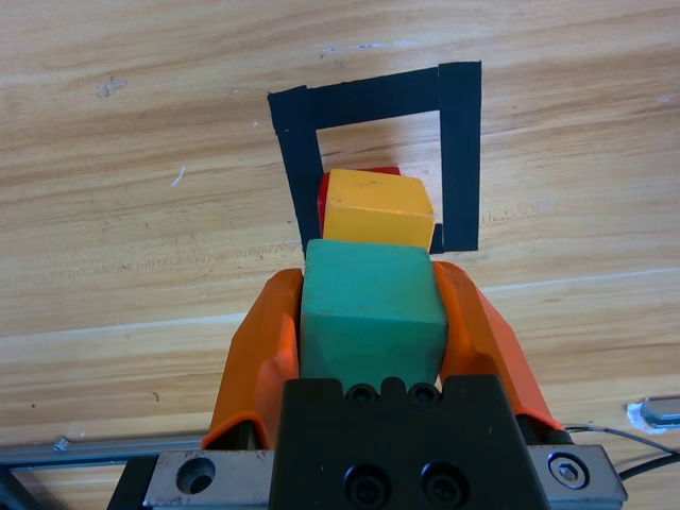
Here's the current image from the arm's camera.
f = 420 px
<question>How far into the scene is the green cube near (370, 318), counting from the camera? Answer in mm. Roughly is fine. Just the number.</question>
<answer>112</answer>
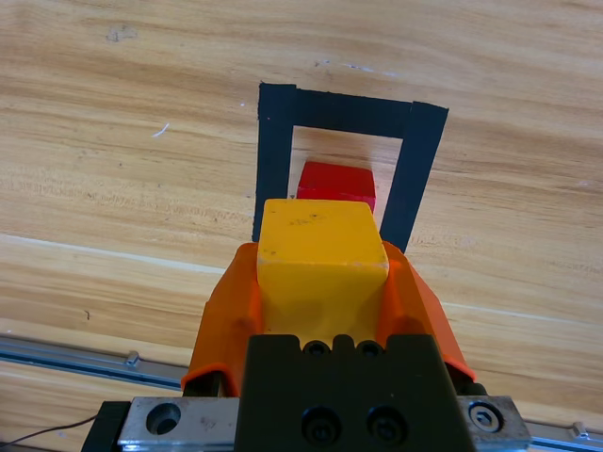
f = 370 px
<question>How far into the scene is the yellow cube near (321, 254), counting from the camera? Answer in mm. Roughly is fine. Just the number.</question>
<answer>115</answer>
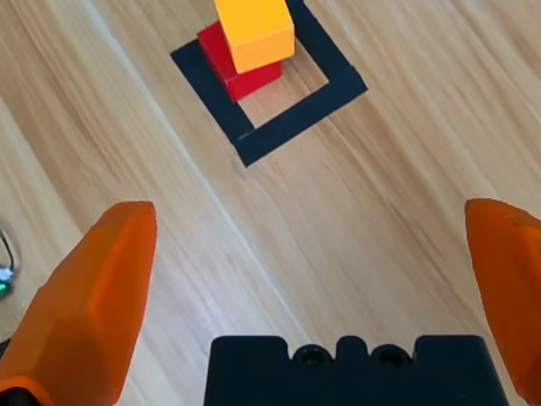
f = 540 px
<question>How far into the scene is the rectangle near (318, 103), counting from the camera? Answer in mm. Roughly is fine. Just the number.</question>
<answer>378</answer>
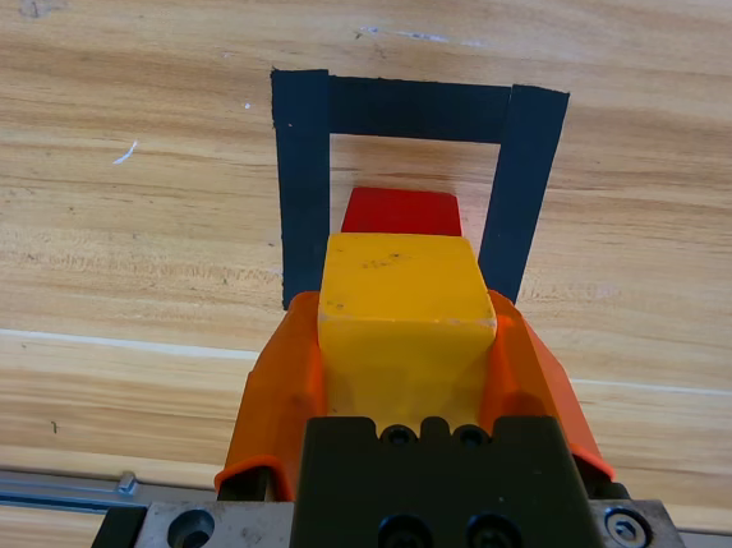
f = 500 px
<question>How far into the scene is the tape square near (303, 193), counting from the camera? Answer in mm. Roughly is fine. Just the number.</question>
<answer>197</answer>
